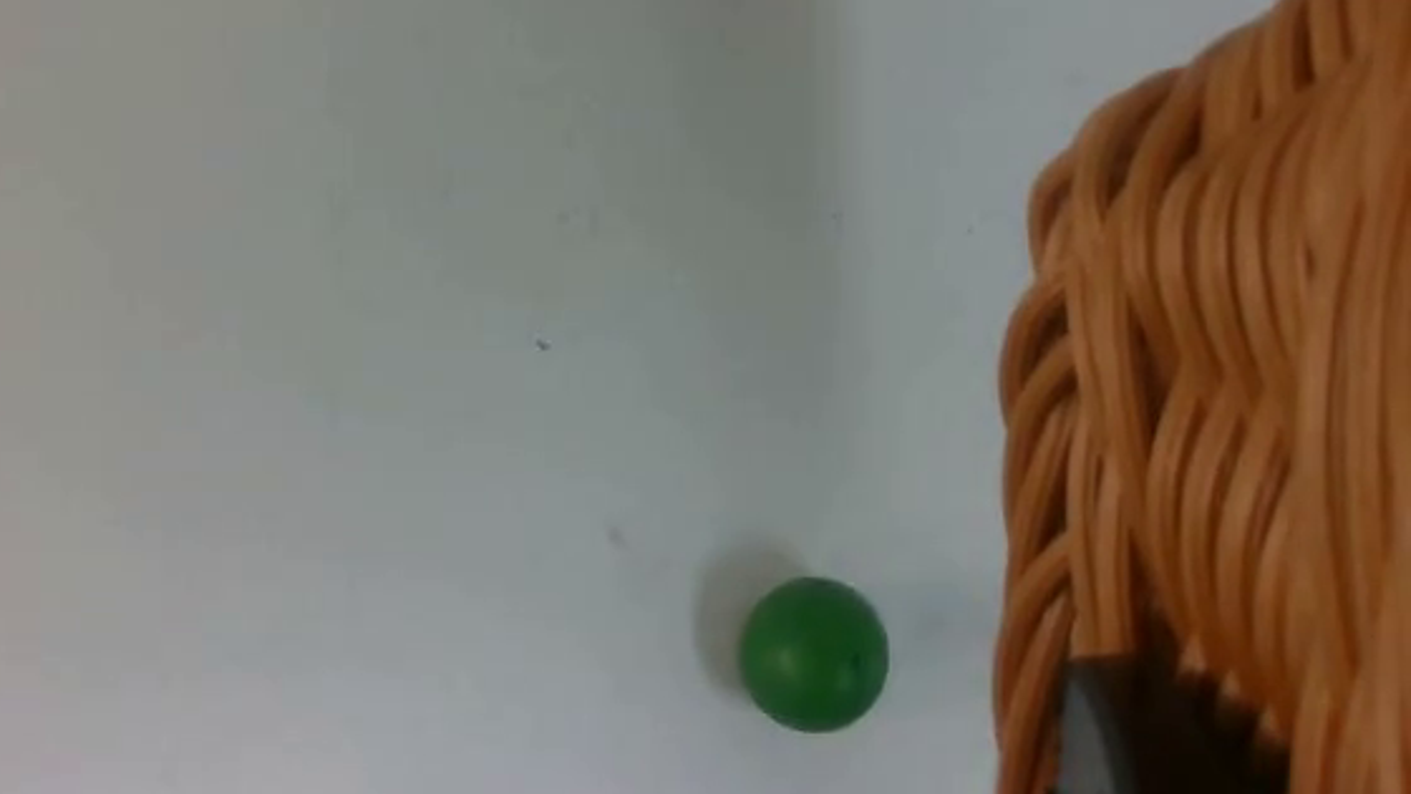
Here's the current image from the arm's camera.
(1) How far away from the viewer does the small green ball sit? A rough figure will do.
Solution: Maybe 17 inches.
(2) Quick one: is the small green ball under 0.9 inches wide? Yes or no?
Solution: No
